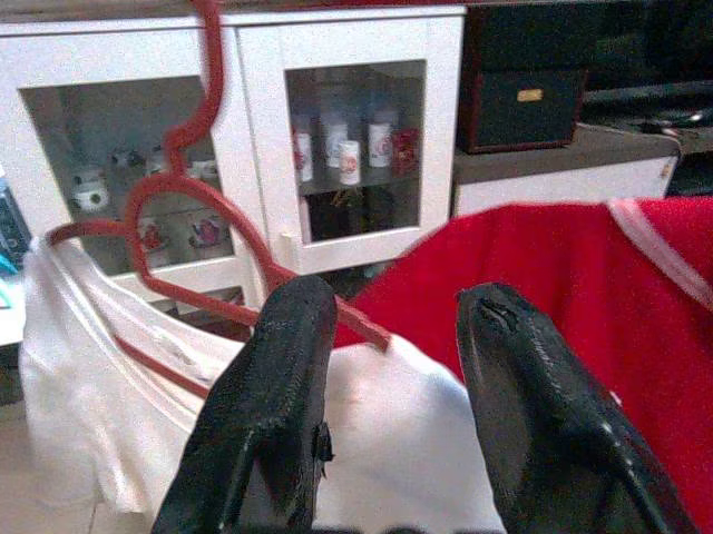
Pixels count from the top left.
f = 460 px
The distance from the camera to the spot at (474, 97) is 33.2 in.
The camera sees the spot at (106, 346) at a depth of 10.1 in.
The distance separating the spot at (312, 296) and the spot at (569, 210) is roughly 8.1 in.
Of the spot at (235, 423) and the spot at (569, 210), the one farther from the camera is the spot at (569, 210).
